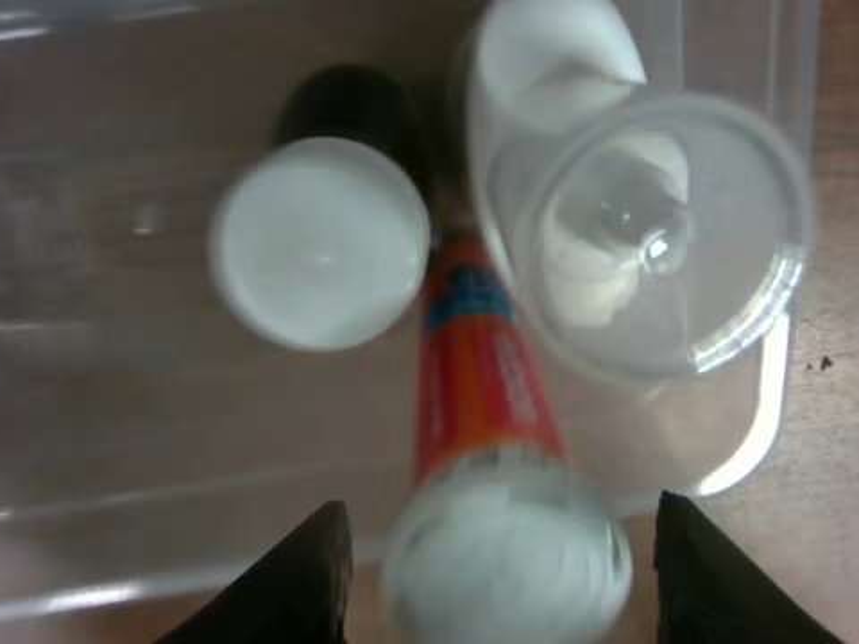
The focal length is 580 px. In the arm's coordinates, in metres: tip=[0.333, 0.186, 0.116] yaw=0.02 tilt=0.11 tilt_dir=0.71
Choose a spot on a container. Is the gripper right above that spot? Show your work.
Container: pixel (138, 439)
Spot straight below the gripper: (480, 533)
Gap right in the picture ≈ -0.121 m
Gap up in the picture ≈ -0.055 m, ignoring height (the point only appears above the landing spot because of the viewpoint)
Picture right, in the arm's axes = (cos(yaw), sin(yaw)) = (cos(0.02), sin(0.02)) = (1.000, 0.020)
Picture up, in the arm's axes = (-sin(yaw), cos(yaw)) = (-0.020, 1.000)
Move = gap right × picture right + gap up × picture up = -0.121 × (1.000, 0.020) + (-0.055) × (-0.020, 1.000) = (-0.120, -0.057) m
Target = tip + move = (0.333, 0.186) + (-0.120, -0.057) = (0.213, 0.129) m
Distance to move = √((-0.120)² + (-0.057)²) = 0.133 m
Lined up (within 0.02 m)? 0.133 ≥ 0.02, so no
